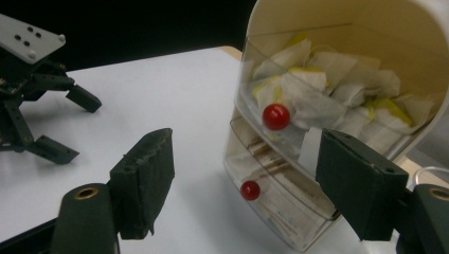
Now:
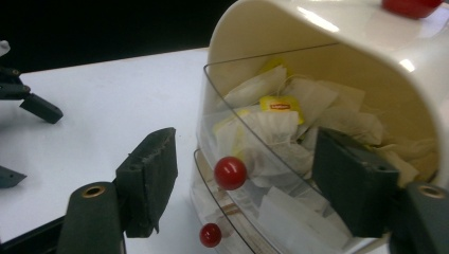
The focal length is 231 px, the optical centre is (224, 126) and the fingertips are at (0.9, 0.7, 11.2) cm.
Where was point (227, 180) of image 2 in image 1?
[275, 122]
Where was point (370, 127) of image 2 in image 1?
[389, 81]
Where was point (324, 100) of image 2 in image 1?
[345, 65]
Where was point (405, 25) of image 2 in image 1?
out of view
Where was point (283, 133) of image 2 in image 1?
[315, 89]
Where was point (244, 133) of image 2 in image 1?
[281, 90]
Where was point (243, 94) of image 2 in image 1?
[274, 64]
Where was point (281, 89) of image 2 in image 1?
[306, 61]
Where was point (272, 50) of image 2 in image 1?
[297, 26]
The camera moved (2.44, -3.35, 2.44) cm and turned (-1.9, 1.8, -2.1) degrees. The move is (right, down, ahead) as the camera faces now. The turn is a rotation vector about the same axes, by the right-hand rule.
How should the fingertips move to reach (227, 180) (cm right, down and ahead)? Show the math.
In image 1: (275, 122)
Lens distortion: small
Without the rotation = (275, 122) rotated by (1.9, -1.8, 2.1) degrees = (268, 116)
Disparity in y = 116 − 180 = -64 px
Pixels from centre = 116 − 126 = -10 px
Depth = (focal length × move down − pixels from centre × move ahead) / disparity = (231 × (-3.35) − (-10) × 2.44) / (-64) = (-773.85 − (-24.4)) / (-64) = -749.45 / (-64) = 11.7 cm
Right of the camera = (x − centre x) × depth / focal length = (227 − 224) × 11.7 / 231 = 0.2 cm
Down from the camera = (y − centre y) × depth / focal length = (180 − 126) × 11.7 / 231 = 2.7 cm
From the fingertips = (right, down, depth) − fingertips = (0.2, 2.7, 11.7) − (0.9, 0.7, 11.2) = (-0.7, 2.0, 0.5) cm
Is that point where the fingertips would close? no
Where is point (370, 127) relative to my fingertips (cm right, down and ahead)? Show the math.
In image 1: (389, 81)
Lens distortion: small
Without the rotation = (389, 81) rotated by (1.9, -1.8, 2.1) degrees = (381, 80)
Disparity in y = 80 − 127 = -47 px
Pixels from centre = 80 − 126 = -46 px
Depth = (focal length × move down − pixels from centre × move ahead) / disparity = (231 × (-3.35) − (-46) × 2.44) / (-47) = (-773.85 − (-112.24)) / (-47) = -661.61 / (-47) = 14.1 cm
Right of the camera = (x − centre x) × depth / focal length = (370 − 224) × 14.1 / 231 = 8.9 cm
Down from the camera = (y − centre y) × depth / focal length = (127 − 126) × 14.1 / 231 = 0.1 cm
From the fingertips = (right, down, depth) − fingertips = (8.9, 0.1, 14.1) − (0.9, 0.7, 11.2) = (8.0, -0.6, 2.9) cm
Is that point where the fingertips would close? no
